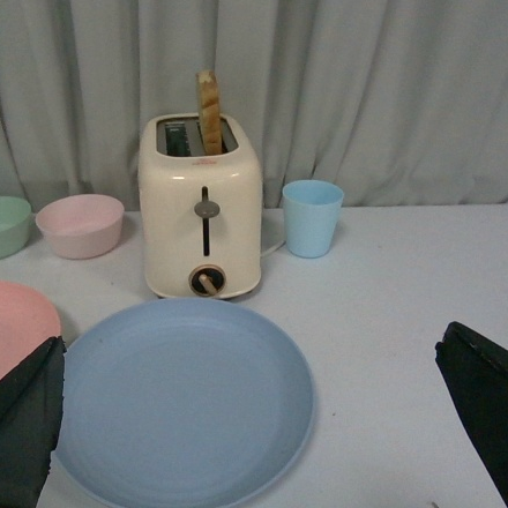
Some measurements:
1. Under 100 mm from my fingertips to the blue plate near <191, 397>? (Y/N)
N
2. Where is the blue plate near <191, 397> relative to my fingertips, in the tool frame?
13 mm to the left, 257 mm down, 205 mm forward
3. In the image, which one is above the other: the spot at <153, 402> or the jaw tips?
the jaw tips
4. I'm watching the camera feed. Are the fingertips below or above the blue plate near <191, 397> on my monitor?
above
